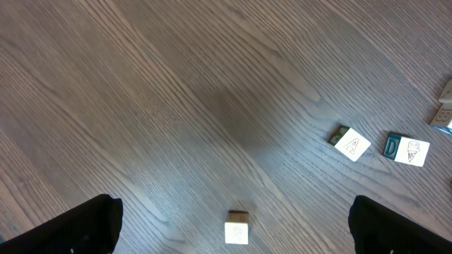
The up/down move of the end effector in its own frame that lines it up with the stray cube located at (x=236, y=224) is 17.5cm down.
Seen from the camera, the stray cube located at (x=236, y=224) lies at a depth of 30.1cm.
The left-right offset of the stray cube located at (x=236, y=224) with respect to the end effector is 1.3cm right.
